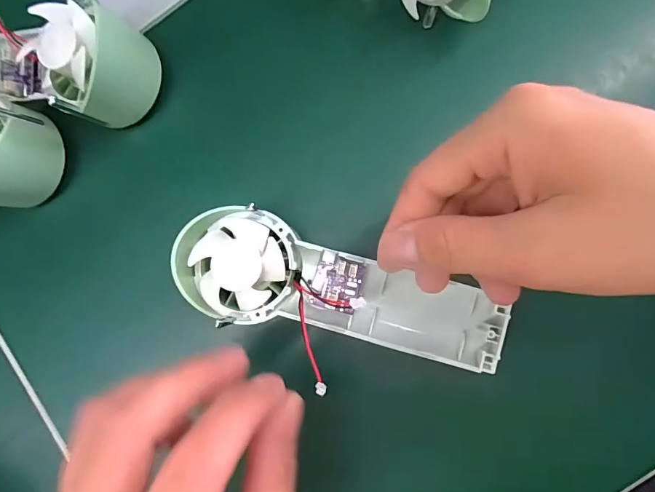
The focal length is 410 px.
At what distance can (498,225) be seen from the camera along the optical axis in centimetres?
13.6

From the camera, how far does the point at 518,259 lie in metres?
0.130

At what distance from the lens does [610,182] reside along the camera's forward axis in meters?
0.118

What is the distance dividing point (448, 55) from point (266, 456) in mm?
245

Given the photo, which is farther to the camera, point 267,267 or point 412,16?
point 412,16

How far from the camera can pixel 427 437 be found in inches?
11.44

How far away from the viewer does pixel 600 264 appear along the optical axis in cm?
12.2

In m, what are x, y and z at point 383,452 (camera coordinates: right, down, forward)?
(0.039, 0.143, 0.286)

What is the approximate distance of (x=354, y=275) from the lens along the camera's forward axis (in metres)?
0.220

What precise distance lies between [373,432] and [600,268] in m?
0.213

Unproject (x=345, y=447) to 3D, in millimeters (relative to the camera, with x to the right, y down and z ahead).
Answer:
(12, 138, 284)

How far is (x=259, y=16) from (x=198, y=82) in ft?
0.191

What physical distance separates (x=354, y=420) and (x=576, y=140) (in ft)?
0.767

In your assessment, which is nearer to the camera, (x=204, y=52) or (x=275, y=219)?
(x=275, y=219)

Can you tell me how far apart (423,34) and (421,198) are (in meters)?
0.146

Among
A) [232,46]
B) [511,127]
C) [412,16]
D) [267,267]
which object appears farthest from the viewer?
[232,46]

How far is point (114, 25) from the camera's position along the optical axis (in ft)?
0.779

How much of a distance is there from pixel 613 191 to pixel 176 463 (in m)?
0.151

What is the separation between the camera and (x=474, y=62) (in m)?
0.260

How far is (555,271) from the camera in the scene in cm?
12.7

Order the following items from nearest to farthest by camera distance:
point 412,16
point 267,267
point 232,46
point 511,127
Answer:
point 511,127 → point 267,267 → point 412,16 → point 232,46

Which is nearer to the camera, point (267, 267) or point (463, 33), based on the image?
point (267, 267)

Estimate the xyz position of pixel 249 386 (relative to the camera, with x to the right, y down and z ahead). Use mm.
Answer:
(-29, 52, 152)
